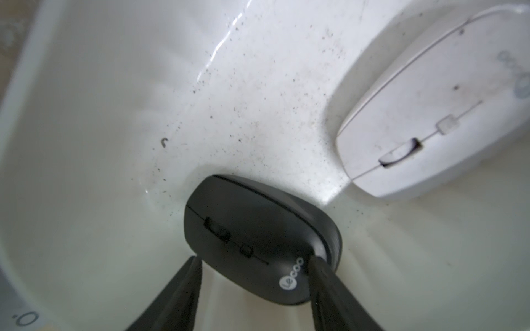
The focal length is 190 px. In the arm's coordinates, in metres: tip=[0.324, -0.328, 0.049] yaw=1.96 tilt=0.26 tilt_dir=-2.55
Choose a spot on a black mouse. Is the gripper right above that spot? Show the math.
Black mouse: pixel (254, 231)
Going straight down, the gripper lands at: (258, 245)
Error right in the image ≈ -0.001 m
Error up in the image ≈ 0.007 m
Image right, in the arm's axes = (cos(yaw), sin(yaw)) = (cos(1.96), sin(1.96)) = (-0.379, 0.925)
Image up, in the arm's axes = (-sin(yaw), cos(yaw)) = (-0.925, -0.379)
Move = error right · image right + error up · image up = -0.001 · (-0.379, 0.925) + 0.007 · (-0.925, -0.379) = (-0.006, -0.004) m
Goal = tip + move = (0.324, -0.328) + (-0.006, -0.004) = (0.318, -0.332) m
Distance to move = √((-0.006)² + (-0.004)²) = 0.007 m
Lined up (within 0.02 m)? 0.007 < 0.02, so yes
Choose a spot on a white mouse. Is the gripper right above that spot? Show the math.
White mouse: pixel (444, 109)
Going straight down, the gripper lands at: (258, 245)
Error right in the image ≈ 0.081 m
Error up in the image ≈ 0.073 m
Image right, in the arm's axes = (cos(yaw), sin(yaw)) = (cos(1.96), sin(1.96)) = (-0.379, 0.925)
Image up, in the arm's axes = (-sin(yaw), cos(yaw)) = (-0.925, -0.379)
Move = error right · image right + error up · image up = 0.081 · (-0.379, 0.925) + 0.073 · (-0.925, -0.379) = (-0.098, 0.047) m
Goal = tip + move = (0.324, -0.328) + (-0.098, 0.047) = (0.226, -0.281) m
Distance to move = √((-0.098)² + 0.047²) = 0.109 m
Lined up (within 0.02 m)? 0.109 ≥ 0.02, so no
